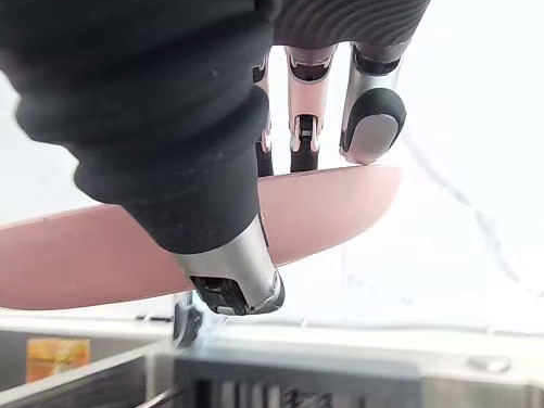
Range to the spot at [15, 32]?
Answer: 4.0 cm
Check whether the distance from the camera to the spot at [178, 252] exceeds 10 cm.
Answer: no
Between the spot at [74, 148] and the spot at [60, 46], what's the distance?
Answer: 1.5 cm
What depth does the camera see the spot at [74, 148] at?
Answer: 5.1 cm
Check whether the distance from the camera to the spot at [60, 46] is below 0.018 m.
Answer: no
